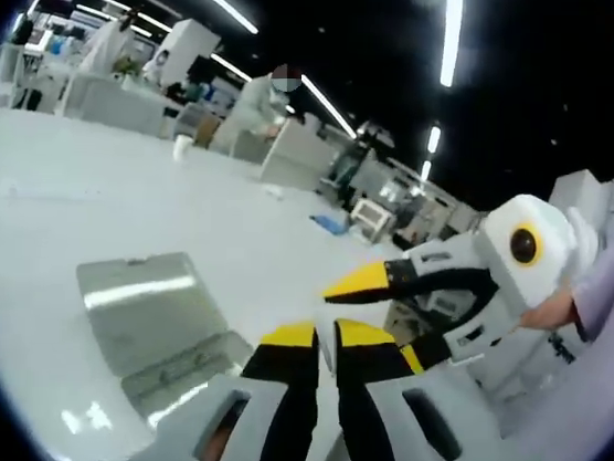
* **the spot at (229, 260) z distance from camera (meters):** 0.464
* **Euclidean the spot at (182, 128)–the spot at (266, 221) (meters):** 2.409
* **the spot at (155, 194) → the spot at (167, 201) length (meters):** 0.045
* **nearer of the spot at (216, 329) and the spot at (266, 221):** spot at (216, 329)
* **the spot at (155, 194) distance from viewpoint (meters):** 0.501
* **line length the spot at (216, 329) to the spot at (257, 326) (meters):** 0.106
